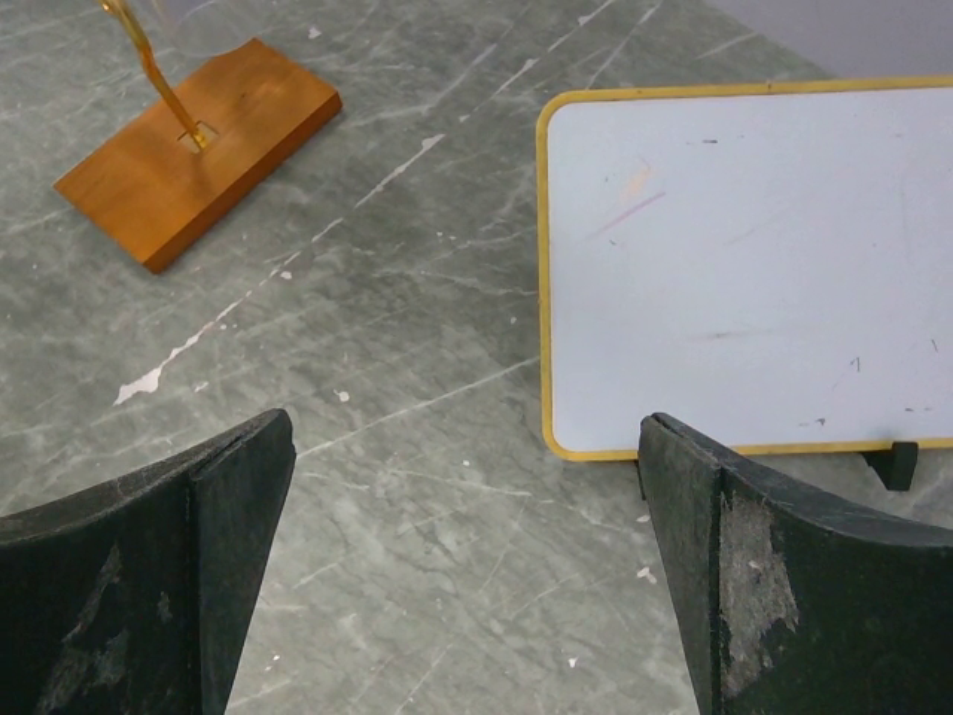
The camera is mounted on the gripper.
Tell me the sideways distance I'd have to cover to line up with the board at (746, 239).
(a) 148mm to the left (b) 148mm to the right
(b) 148mm to the right
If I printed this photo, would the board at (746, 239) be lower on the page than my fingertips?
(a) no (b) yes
(a) no
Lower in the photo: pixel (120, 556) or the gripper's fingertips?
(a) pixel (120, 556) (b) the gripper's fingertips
(a) pixel (120, 556)
